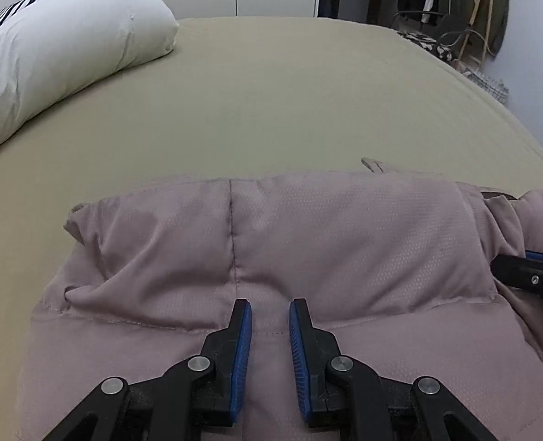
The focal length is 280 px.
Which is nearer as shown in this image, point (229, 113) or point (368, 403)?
point (368, 403)

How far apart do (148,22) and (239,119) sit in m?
0.396

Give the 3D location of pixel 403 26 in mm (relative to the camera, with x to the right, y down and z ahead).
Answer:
(1053, -1589, 1703)

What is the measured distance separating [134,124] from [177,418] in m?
0.326

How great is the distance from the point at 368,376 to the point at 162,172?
0.759 ft

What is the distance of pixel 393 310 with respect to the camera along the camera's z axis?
12.7 centimetres

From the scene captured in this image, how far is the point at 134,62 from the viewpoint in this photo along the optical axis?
47.8 centimetres

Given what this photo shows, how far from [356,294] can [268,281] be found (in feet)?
0.138

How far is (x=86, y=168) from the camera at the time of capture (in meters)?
0.247

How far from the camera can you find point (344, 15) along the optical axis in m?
3.153

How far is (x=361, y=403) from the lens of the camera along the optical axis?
0.058 meters

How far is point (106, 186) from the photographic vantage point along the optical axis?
0.229m

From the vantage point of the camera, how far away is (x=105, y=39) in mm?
387

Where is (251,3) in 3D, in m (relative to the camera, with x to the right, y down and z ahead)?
(-0.124, -1.372, 1.386)

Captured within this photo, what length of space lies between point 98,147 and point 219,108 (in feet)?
0.494

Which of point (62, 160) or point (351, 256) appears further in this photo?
point (62, 160)

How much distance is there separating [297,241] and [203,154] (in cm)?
16.6

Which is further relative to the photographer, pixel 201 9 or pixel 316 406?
pixel 201 9

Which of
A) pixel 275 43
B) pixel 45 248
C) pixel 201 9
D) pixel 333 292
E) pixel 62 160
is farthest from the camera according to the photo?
pixel 201 9

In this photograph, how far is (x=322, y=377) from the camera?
0.237 feet

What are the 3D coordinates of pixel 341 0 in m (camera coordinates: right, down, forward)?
(0.989, -3.176, 3.056)

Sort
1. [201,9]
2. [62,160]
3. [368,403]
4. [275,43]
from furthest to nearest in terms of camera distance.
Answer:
1. [201,9]
2. [275,43]
3. [62,160]
4. [368,403]

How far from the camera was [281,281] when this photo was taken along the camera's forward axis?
12.9 centimetres
